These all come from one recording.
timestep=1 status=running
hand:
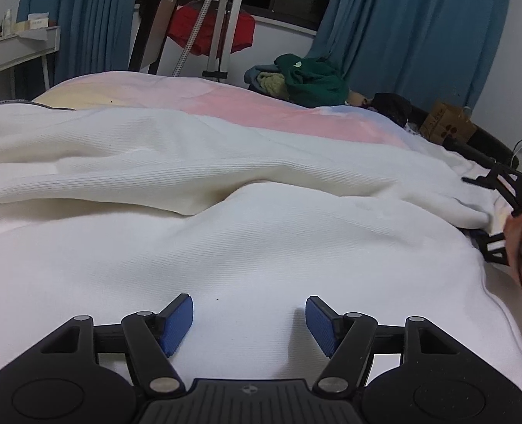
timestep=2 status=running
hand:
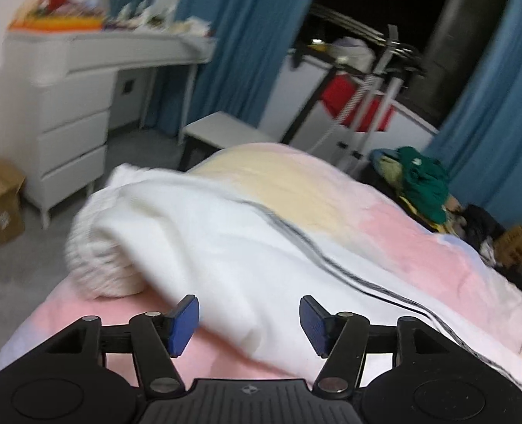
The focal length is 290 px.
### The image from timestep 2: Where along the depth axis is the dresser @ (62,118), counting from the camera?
0.8 m

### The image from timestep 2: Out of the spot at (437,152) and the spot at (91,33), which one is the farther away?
the spot at (437,152)

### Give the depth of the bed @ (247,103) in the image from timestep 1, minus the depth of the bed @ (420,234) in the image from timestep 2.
-0.2 m

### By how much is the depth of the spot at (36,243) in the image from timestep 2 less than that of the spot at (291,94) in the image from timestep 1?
0.3 m

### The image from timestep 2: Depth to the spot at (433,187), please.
1.4 m

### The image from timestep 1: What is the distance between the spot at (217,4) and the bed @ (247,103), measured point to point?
0.9 m

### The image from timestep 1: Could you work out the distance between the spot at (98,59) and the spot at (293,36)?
1.2 m

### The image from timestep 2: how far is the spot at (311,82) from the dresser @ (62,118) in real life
1.5 m

